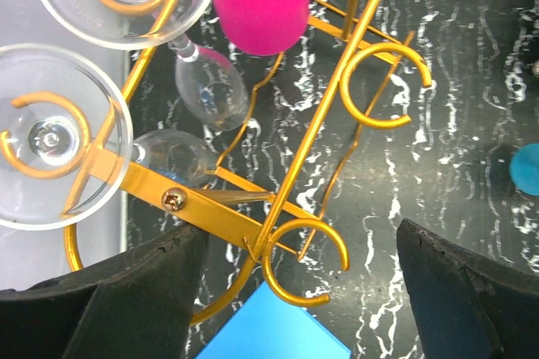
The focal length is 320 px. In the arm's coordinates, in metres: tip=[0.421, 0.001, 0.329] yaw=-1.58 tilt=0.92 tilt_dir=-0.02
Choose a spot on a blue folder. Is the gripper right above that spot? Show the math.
Blue folder: pixel (272, 330)
Where the gripper would land: (300, 205)
Error right in the picture: about -0.038 m
Error up in the picture: about -0.175 m
Picture right, in the arm's axes = (cos(yaw), sin(yaw)) = (cos(-1.58), sin(-1.58)) = (-0.009, -1.000)
Picture up, in the arm's axes = (-sin(yaw), cos(yaw)) = (1.000, -0.009)
Move = error right * picture right + error up * picture up = -0.038 * (-0.009, -1.000) + (-0.175) * (1.000, -0.009) = (-0.175, 0.040) m
New position = tip + move = (0.421, 0.001) + (-0.175, 0.040) = (0.246, 0.041) m
Distance to move = sqrt((-0.175)^2 + 0.040^2) = 0.180 m
Lined up (within 0.02 m)? 0.180 >= 0.02, so no
